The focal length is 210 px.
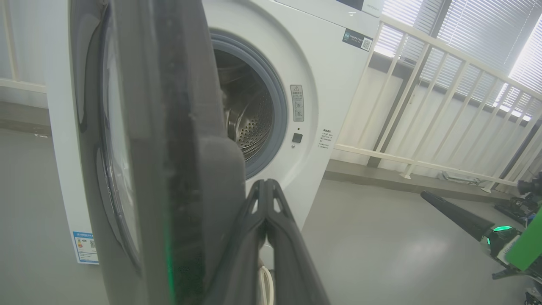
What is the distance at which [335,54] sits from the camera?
417 mm

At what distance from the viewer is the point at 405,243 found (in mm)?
1009

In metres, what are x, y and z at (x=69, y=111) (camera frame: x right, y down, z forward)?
(-0.376, -0.097, 0.373)

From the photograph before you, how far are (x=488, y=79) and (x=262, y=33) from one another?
198.2 cm

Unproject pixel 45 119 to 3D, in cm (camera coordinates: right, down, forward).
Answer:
(-125.0, -24.5, 109.5)

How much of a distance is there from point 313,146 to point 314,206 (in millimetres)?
697

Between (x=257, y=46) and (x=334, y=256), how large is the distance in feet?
2.551

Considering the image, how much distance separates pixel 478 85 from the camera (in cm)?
147.4

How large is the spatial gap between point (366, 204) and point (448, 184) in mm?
1086

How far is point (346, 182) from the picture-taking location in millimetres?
1531

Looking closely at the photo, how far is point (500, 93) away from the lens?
1527mm

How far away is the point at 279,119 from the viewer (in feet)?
1.543

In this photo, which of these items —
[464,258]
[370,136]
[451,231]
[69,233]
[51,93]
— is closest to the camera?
[51,93]

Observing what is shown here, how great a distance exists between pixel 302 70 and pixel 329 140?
0.553 feet

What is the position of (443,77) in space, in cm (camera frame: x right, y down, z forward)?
(121.0, -60.6, 142.2)

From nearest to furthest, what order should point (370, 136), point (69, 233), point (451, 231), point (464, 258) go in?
point (69, 233), point (464, 258), point (451, 231), point (370, 136)

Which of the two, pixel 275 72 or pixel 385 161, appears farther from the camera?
pixel 385 161

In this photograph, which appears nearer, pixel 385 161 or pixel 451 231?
pixel 451 231

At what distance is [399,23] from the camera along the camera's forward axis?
1176 mm

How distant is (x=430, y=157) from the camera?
1712 millimetres

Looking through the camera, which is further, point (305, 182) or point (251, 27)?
point (305, 182)

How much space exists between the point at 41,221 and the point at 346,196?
1398 mm

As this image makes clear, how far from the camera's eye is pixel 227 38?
39.0cm
